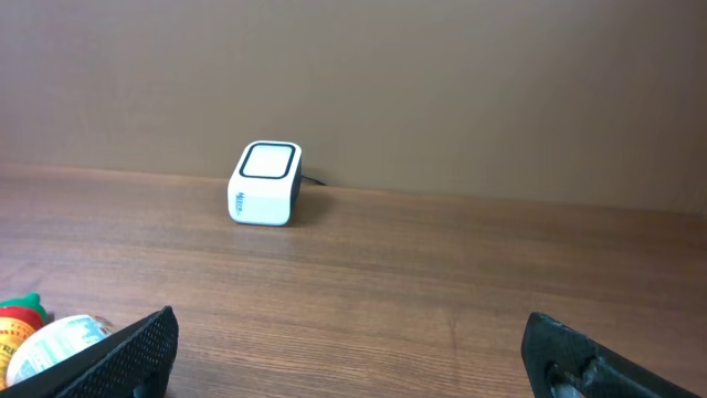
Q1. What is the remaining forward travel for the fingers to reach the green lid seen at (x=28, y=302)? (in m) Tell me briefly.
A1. Approximately 0.168 metres.

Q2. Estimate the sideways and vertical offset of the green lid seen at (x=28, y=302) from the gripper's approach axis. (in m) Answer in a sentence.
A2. The gripper should go 0.279 metres to the left and 0.138 metres down.

